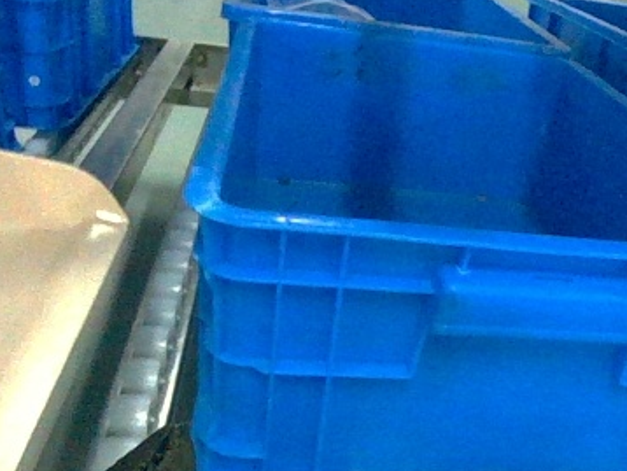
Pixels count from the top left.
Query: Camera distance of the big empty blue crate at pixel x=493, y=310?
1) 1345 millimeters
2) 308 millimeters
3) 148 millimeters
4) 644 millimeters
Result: 2
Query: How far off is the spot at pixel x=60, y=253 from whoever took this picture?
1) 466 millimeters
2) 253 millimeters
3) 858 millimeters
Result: 1
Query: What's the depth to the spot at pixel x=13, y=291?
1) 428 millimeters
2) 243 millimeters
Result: 1
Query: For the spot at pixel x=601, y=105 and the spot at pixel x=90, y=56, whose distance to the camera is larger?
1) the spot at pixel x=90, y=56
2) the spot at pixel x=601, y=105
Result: 1
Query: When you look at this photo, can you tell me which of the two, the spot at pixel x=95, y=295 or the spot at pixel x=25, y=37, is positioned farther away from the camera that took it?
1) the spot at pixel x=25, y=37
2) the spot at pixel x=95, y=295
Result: 1
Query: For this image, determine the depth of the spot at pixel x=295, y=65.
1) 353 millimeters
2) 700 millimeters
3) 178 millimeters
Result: 2
